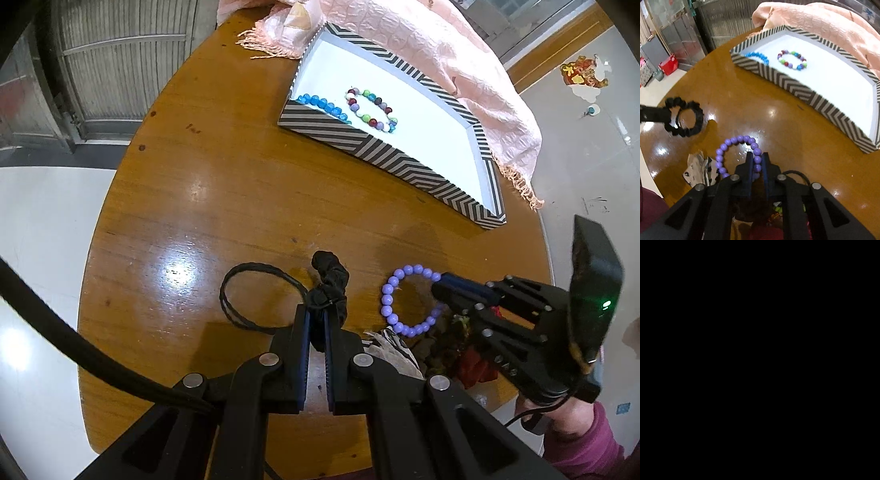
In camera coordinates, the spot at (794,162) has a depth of 136 mm.
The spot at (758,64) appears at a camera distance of 173 mm.
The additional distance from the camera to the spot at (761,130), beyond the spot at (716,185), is 91 mm.
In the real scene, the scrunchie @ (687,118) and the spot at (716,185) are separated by 159 mm, point to point.
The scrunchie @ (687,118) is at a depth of 177 mm.
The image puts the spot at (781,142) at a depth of 149 mm.
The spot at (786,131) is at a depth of 156 mm.
